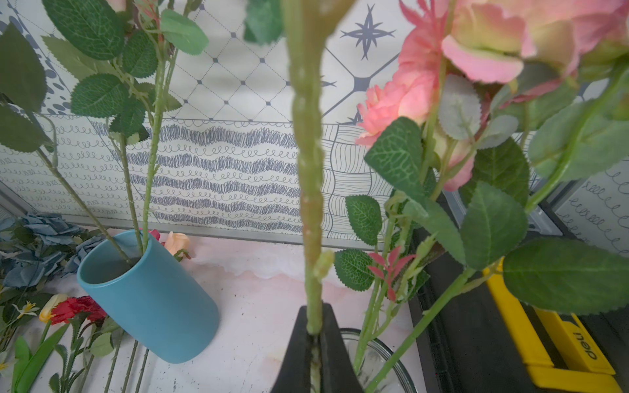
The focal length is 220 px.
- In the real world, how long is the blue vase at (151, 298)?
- Best guess, 21.4 cm.
